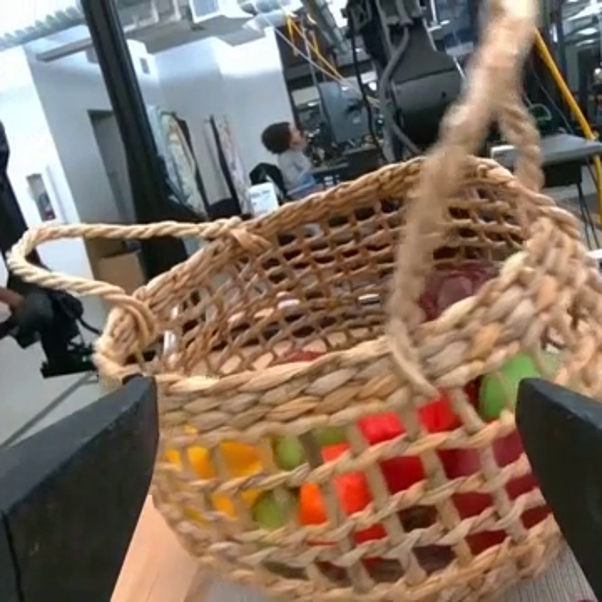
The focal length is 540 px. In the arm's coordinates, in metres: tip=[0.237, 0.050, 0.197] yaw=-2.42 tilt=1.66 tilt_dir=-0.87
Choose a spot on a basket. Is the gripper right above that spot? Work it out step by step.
Basket: pixel (348, 385)
Where the gripper would land: below the image
Gap right in the image ≈ 0.000 m
Gap up in the image ≈ 0.072 m
Image right, in the arm's axes = (cos(yaw), sin(yaw)) = (cos(-2.42), sin(-2.42)) = (-0.751, -0.661)
Image up, in the arm's axes = (-sin(yaw), cos(yaw)) = (0.661, -0.751)
Move = gap right × image right + gap up × image up = 0.000 × (-0.751, -0.661) + 0.072 × (0.661, -0.751) = (0.048, -0.054) m
Goal = tip + move = (0.237, 0.050) + (0.048, -0.054) = (0.285, -0.004) m
Length of the move = √(0.048² + (-0.054)²) = 0.072 m
Lined up (within 0.02 m)? 0.072 ≥ 0.02, so no
